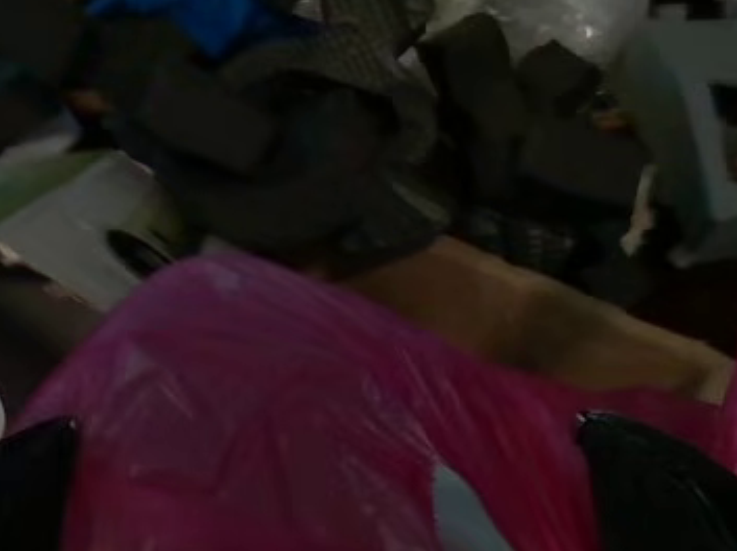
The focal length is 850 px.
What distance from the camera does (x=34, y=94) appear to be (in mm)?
273

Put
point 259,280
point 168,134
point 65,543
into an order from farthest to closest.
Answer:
point 168,134 > point 259,280 > point 65,543

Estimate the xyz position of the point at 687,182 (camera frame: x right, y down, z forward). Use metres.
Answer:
(0.107, -0.031, 0.306)

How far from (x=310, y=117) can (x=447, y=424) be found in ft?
0.479

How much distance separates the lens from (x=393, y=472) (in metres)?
0.107

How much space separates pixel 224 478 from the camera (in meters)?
0.104

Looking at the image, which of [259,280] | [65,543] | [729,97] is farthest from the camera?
[729,97]

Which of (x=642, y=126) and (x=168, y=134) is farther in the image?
(x=642, y=126)

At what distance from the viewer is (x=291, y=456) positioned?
10.8cm

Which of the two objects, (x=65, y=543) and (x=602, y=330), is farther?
(x=602, y=330)

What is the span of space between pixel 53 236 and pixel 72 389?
3.32 inches

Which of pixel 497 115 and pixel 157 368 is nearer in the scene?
pixel 157 368

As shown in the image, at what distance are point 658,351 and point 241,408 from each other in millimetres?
178

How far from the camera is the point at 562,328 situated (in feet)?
0.869

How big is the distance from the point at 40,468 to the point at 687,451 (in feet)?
0.236

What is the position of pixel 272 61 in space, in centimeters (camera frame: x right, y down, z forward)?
(-3.0, -6.5, 25.7)

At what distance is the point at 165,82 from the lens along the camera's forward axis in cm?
22.1

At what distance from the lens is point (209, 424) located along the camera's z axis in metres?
0.109

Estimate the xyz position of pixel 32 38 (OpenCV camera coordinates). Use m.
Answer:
(-0.088, -0.062, 0.214)

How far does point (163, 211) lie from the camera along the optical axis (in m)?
0.250

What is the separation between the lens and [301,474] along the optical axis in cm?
10.6

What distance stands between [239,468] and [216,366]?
1.7cm

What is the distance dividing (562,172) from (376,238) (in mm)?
55
